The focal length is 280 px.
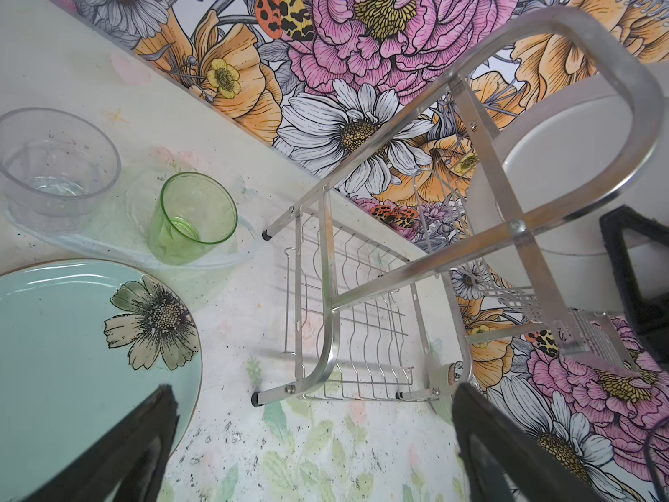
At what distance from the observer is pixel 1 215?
0.244 metres

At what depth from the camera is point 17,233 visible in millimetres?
248

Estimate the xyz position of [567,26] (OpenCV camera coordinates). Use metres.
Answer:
(0.161, -0.146, 0.202)

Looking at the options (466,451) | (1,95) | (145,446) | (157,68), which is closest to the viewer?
(145,446)

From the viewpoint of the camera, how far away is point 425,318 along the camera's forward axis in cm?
75.1

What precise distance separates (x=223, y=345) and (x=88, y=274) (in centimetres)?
16.1

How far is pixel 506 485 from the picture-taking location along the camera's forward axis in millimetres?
86

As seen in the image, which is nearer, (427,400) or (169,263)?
(169,263)

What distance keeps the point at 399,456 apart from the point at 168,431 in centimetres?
52.7

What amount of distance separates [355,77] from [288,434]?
530 mm

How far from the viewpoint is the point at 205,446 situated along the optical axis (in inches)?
11.78

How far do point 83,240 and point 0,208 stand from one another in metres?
0.067

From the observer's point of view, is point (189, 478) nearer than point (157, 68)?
Yes

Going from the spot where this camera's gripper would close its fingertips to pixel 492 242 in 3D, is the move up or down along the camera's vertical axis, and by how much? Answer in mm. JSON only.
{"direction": "up", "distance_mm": 54}

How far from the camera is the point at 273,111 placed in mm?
533

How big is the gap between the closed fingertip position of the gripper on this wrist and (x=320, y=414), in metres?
0.365

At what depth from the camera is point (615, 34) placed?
467 millimetres

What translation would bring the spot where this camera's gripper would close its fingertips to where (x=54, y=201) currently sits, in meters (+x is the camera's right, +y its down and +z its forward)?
(-0.218, -0.085, 0.115)

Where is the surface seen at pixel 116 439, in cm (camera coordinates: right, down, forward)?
(-5.3, 4.2, 6.6)

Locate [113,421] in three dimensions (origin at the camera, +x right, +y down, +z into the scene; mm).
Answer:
(-205, 148, 253)

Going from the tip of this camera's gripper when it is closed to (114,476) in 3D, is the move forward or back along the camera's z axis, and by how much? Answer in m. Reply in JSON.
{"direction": "back", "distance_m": 0.033}

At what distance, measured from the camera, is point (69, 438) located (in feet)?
0.751

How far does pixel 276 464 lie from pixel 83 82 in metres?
0.515

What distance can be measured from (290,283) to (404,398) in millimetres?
301

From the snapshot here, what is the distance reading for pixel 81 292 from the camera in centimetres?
25.4

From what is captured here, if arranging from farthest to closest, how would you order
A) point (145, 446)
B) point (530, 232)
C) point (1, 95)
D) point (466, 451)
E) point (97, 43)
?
point (97, 43), point (1, 95), point (530, 232), point (466, 451), point (145, 446)

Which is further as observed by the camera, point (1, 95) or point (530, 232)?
point (1, 95)
